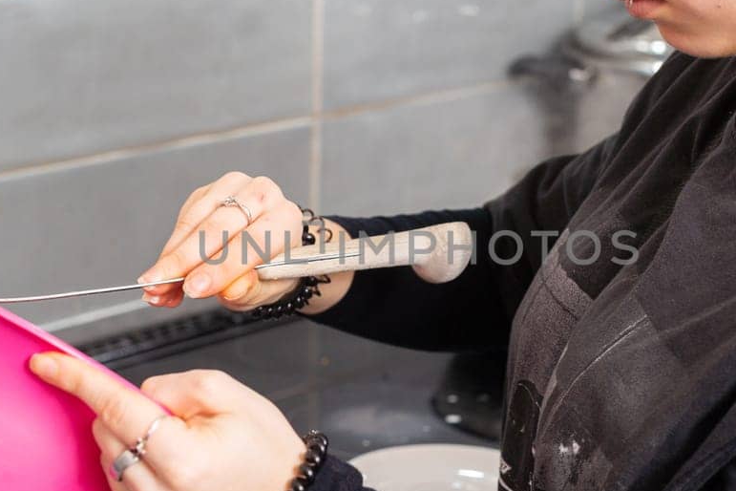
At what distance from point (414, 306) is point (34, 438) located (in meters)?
0.43

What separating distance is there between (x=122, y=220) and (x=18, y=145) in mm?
143

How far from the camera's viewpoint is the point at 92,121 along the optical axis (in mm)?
1467

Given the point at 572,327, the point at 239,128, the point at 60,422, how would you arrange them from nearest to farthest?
the point at 60,422 < the point at 572,327 < the point at 239,128

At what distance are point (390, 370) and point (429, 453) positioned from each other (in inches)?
8.6

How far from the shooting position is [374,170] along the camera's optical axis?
1747 millimetres

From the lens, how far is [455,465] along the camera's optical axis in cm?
133

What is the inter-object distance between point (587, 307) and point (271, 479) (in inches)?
10.3

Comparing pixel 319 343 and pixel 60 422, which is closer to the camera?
pixel 60 422

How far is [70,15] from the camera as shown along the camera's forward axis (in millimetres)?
1422

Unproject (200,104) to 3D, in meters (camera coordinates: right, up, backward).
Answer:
(-0.16, 0.13, -1.55)

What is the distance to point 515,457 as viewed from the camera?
0.97 m

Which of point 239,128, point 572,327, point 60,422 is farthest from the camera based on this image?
point 239,128

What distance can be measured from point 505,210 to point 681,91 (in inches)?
7.8

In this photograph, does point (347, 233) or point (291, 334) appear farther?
point (291, 334)

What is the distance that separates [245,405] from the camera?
2.48 feet

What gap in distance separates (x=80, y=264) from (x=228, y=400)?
0.77 m

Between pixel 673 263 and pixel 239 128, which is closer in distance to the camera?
pixel 673 263

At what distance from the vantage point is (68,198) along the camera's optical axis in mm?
1467

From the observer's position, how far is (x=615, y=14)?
1.95 m

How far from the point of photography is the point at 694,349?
2.63ft

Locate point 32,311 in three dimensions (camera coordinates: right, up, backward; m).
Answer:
(-0.30, -0.06, -1.47)

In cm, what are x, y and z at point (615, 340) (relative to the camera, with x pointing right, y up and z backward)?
(13, -5, -86)
